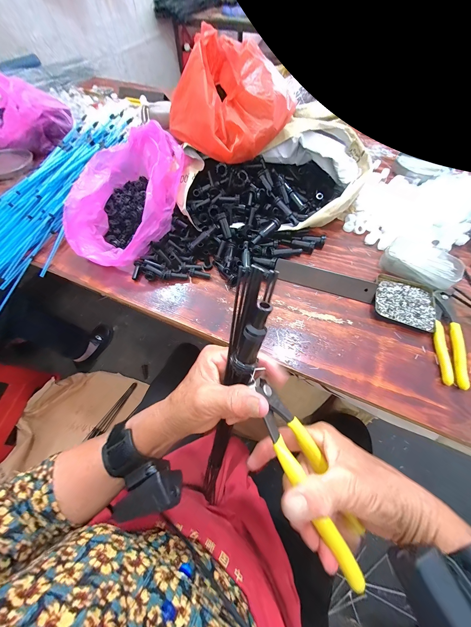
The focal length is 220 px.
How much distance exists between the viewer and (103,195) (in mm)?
434

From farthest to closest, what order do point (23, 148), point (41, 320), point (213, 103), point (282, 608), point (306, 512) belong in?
point (41, 320)
point (23, 148)
point (213, 103)
point (282, 608)
point (306, 512)

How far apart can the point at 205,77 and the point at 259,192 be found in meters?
0.18

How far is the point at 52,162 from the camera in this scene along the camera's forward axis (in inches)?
20.17

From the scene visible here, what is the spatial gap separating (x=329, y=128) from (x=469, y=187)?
0.34m

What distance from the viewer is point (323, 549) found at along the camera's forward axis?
173mm

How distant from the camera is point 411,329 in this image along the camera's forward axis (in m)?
0.37

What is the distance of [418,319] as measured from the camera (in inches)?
14.28

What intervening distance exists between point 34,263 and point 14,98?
44.0 centimetres

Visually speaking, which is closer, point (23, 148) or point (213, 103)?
point (213, 103)

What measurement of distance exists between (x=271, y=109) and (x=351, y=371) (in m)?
0.44

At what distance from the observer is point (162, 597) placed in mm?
184

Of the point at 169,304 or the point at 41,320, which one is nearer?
the point at 169,304

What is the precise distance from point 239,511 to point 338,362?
298 mm

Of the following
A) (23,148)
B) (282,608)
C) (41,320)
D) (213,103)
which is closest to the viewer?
(282,608)

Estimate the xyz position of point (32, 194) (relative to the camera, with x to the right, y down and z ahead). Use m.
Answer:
(-0.443, -0.260, 0.484)

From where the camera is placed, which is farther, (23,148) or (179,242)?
(23,148)

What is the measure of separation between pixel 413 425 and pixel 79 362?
1.18 m

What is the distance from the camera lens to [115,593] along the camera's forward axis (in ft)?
0.56

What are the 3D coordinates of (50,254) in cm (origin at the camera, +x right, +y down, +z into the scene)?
(-37.2, -11.9, 44.6)

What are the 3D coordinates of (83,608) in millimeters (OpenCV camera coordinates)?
(-105, 203, 152)

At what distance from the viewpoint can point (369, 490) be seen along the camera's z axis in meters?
0.17

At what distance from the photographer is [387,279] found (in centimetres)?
40.8
